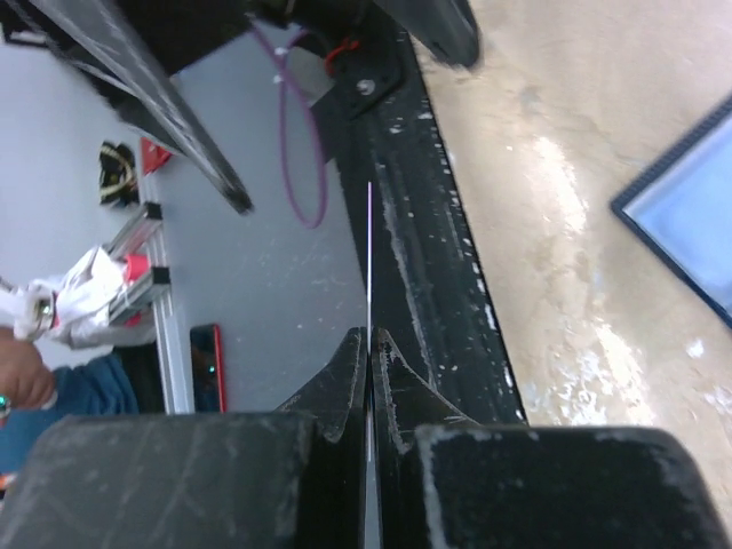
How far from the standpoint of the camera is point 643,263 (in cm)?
25.4

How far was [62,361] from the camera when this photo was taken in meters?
1.003

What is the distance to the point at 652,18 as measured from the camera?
25.1 centimetres

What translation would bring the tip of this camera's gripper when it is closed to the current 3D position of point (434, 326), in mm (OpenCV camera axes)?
(47, 17, 201)

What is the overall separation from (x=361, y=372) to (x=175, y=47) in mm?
134

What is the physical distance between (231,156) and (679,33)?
47.4 cm

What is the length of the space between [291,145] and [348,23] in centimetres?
13.6

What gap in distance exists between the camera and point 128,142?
252.9cm

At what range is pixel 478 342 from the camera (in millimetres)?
325

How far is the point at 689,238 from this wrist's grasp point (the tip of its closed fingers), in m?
0.187

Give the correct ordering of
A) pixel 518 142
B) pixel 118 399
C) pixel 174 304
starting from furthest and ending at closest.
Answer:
pixel 118 399
pixel 174 304
pixel 518 142

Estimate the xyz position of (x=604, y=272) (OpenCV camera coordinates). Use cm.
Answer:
(13.8, -0.5, 26.9)

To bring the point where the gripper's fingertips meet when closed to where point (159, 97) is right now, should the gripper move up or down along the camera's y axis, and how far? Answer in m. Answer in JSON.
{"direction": "up", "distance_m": 0.063}

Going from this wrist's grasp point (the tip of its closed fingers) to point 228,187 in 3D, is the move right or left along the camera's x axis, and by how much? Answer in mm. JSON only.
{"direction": "left", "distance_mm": 36}

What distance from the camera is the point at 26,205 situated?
214.6 centimetres

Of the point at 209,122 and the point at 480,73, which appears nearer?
the point at 480,73

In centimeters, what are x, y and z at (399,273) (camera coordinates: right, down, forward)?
(2.0, -0.6, 37.2)

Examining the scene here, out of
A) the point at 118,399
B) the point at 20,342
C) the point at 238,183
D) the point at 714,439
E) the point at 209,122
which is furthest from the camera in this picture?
the point at 118,399

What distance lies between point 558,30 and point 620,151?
93 millimetres

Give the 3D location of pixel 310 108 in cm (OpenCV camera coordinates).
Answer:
(-6.5, -17.6, 45.5)

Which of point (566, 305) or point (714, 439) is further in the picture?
point (566, 305)

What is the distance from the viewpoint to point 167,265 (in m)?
0.699

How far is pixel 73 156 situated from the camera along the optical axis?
91.28 inches

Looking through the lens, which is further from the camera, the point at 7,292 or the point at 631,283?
the point at 7,292

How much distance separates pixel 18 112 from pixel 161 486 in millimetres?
2885

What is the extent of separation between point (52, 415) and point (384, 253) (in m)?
0.806

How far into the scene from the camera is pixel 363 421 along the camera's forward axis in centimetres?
7.9
